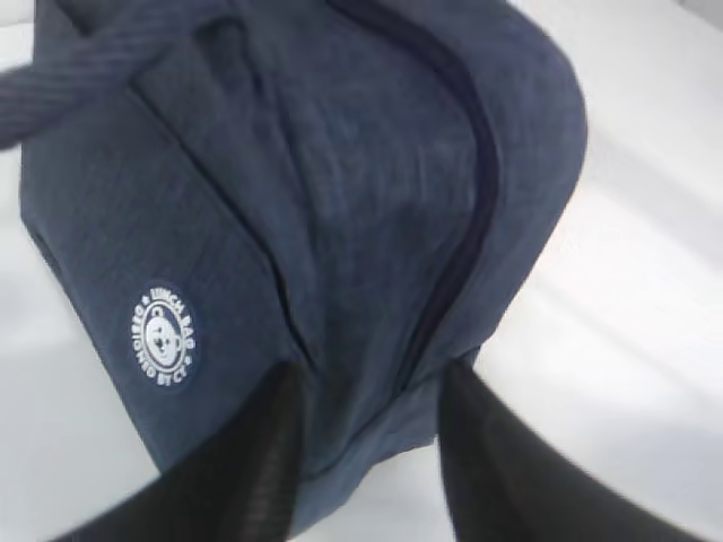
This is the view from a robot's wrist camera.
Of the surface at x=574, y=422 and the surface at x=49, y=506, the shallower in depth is the surface at x=49, y=506.
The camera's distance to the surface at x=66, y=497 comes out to 21.2 cm.
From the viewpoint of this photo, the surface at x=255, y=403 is 9.6 cm away.
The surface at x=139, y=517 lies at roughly 6.5 cm from the camera.
